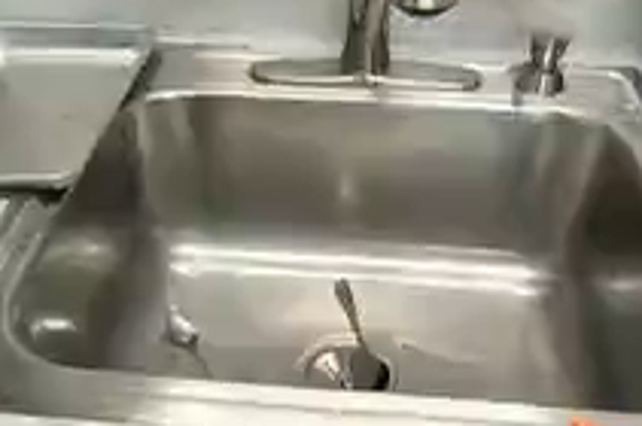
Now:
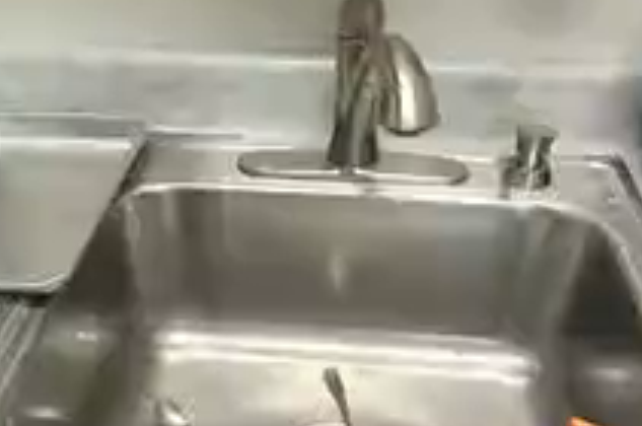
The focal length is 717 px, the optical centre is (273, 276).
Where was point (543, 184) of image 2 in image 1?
[557, 90]
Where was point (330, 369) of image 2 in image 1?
[341, 281]
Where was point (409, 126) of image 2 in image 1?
[427, 5]
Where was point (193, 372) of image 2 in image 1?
[202, 285]
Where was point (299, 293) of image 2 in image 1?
[310, 206]
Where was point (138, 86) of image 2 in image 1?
out of view
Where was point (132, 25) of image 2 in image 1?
out of view
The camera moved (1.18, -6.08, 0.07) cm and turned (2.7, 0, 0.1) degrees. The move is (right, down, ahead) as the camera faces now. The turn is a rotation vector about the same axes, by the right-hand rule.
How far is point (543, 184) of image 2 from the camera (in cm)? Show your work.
Same point in image 1: (557, 90)
Lens distortion: small
With the camera's turn undone = (557, 90) rotated by (-2.7, 0, -0.1) degrees = (554, 125)
Parallax in y = 125 - 184 = -59 px
Pixels from centre = 125 - 276 = -151 px
Depth = (focal length * move down - pixels from centre * move ahead) / parallax = (717 * (-6.08) - (-151) * 0.07) / (-59) = (-4359.36 - (-10.57)) / (-59) = -4348.79 / (-59) = 73.7 cm
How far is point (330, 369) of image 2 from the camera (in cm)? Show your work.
Same point in image 1: (341, 281)
Lens distortion: small
With the camera's turn undone = (341, 281) rotated by (-2.7, 0, -0.1) degrees = (341, 315)
Parallax in y = 315 - 369 = -54 px
Pixels from centre = 315 - 276 = 39 px
Depth = (focal length * move down - pixels from centre * move ahead) / parallax = (717 * (-6.08) - 39 * 0.07) / (-54) = (-4359.36 - 2.73) / (-54) = -4362.09 / (-54) = 80.8 cm
